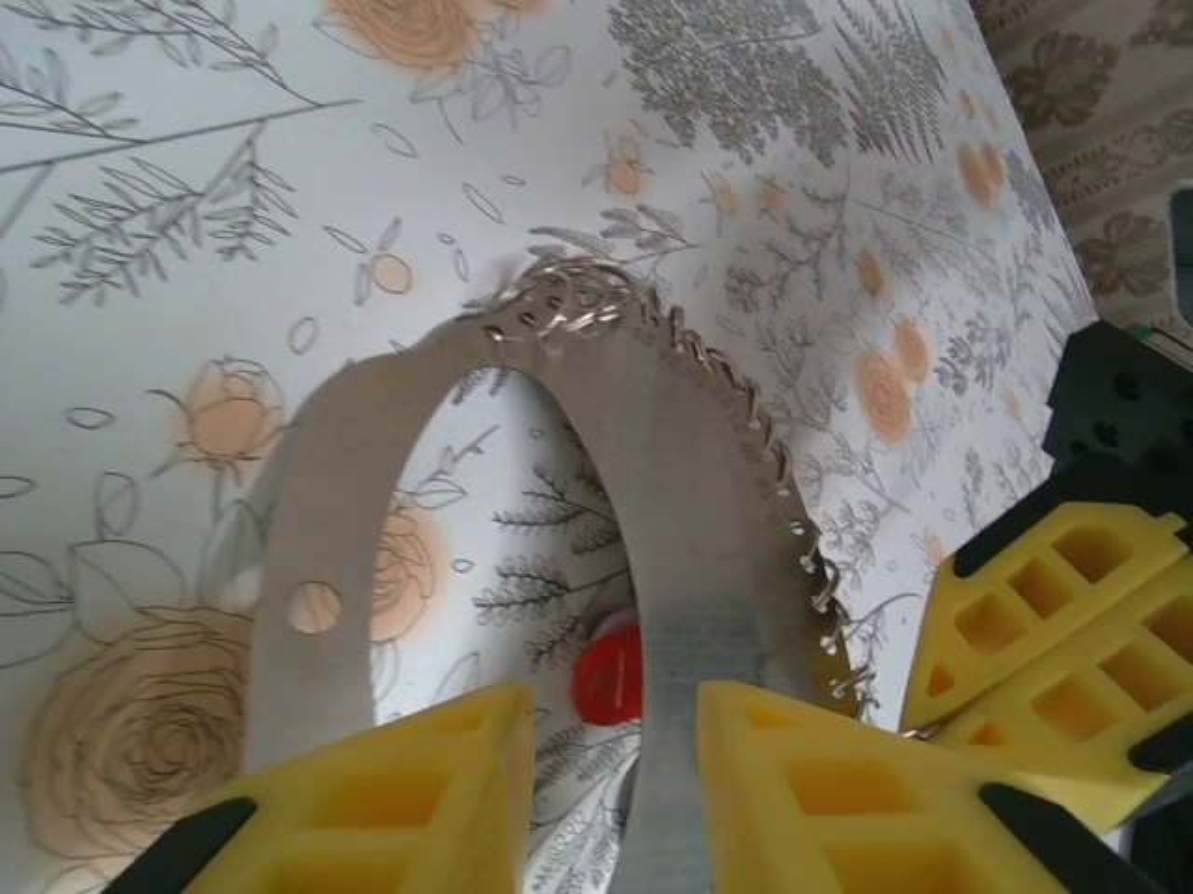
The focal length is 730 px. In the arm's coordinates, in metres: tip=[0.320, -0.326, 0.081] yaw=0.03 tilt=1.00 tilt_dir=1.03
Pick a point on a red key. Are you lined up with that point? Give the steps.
Red key: pixel (604, 671)
Spot straight below the gripper: (405, 711)
Error right in the image ≈ 0.045 m
Error up in the image ≈ 0.008 m
Image right, in the arm's axes = (cos(yaw), sin(yaw)) = (cos(0.03), sin(0.03)) = (1.000, 0.030)
Image up, in the arm's axes = (-sin(yaw), cos(yaw)) = (-0.030, 1.000)
Move = error right * image right + error up * image up = 0.045 * (1.000, 0.030) + 0.008 * (-0.030, 1.000) = (0.045, 0.009) m
Goal = tip + move = (0.320, -0.326) + (0.045, 0.009) = (0.365, -0.317) m
Distance to move = sqrt(0.045^2 + 0.009^2) = 0.046 m
Lined up (within 0.02 m)? 0.046 >= 0.02, so no
